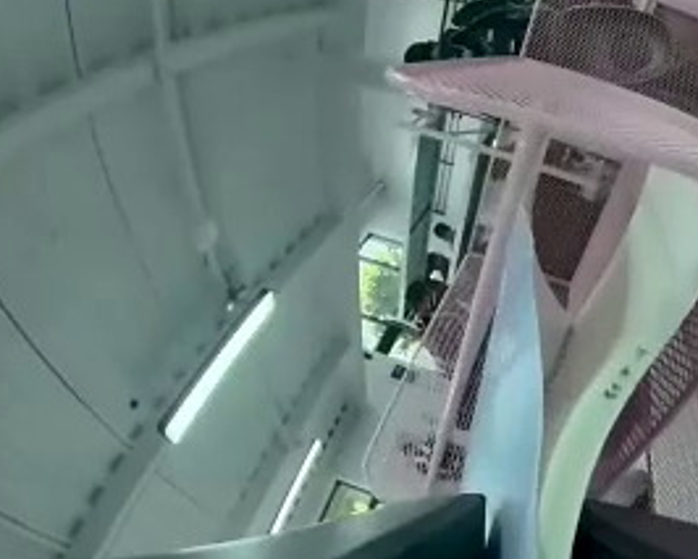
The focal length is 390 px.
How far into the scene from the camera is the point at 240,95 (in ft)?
8.492

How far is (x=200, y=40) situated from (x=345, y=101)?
1.562 metres

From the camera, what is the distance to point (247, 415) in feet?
12.709

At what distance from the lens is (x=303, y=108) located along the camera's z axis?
3.210 m

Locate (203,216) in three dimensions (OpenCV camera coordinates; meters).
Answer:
(-0.919, -0.388, 2.643)

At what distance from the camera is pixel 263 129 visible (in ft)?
9.573

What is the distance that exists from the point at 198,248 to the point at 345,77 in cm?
180.1

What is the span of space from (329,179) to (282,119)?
90.8 centimetres

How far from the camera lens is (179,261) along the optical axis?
2.666 metres

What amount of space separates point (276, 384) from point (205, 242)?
223.7 cm

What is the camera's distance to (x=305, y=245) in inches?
150.69

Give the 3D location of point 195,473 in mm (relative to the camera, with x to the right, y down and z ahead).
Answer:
(-1370, 1561, 3314)

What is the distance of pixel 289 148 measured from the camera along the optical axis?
3266mm

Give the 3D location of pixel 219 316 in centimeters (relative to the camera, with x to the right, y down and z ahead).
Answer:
(-98.0, 26.4, 316.7)

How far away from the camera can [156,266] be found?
2.500 metres

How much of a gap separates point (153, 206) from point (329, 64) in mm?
1738

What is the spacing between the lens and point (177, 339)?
2834mm

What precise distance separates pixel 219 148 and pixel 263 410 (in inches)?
101.09
